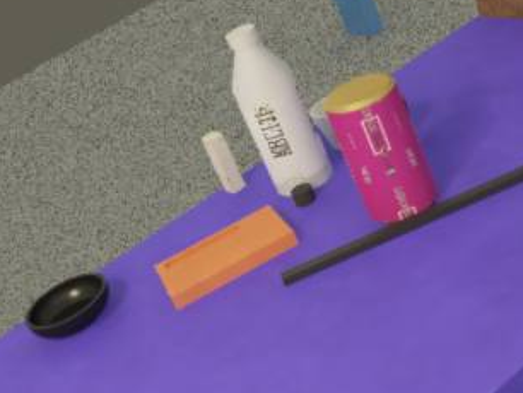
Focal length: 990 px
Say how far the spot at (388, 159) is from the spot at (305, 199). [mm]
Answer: 149
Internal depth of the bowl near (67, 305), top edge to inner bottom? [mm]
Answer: 20
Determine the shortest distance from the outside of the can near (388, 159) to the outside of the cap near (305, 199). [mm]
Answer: 77
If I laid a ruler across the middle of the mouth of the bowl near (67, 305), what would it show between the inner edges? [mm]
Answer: 78
